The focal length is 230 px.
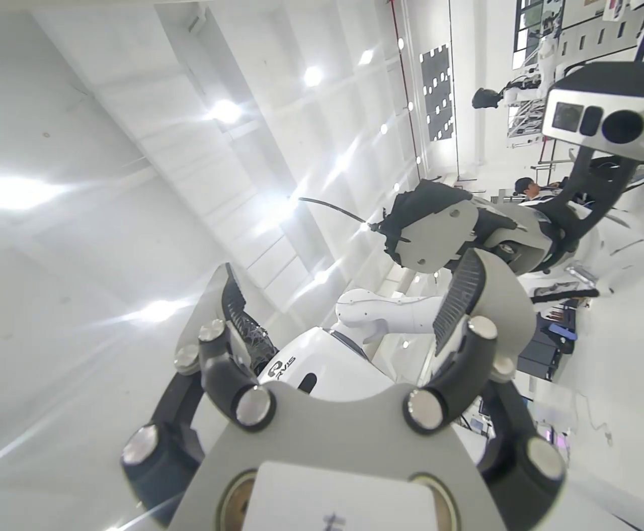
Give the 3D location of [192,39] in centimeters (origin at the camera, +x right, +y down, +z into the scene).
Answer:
(-260.2, -366.4, 392.8)

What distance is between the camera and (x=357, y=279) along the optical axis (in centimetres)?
640.6

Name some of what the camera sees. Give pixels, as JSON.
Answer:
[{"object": "zip tie", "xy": [333, 206]}]

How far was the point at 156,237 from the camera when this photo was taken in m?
3.79

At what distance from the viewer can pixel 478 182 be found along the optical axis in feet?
21.96

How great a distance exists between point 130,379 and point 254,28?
6.52 meters

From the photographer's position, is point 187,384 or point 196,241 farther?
point 196,241

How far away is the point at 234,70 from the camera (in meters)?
4.24

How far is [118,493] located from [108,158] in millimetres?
5085

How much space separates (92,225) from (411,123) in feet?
25.88

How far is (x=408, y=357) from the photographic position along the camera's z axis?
5358 mm

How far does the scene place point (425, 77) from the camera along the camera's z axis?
251.45 inches

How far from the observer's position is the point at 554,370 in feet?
14.29

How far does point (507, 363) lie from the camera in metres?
0.07

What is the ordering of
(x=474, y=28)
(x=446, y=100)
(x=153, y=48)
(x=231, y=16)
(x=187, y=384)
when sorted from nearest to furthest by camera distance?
1. (x=187, y=384)
2. (x=153, y=48)
3. (x=231, y=16)
4. (x=474, y=28)
5. (x=446, y=100)

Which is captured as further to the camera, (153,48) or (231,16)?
(231,16)

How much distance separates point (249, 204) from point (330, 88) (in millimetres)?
3336

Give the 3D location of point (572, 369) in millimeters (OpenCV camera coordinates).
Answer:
(3834, 2004, 3712)
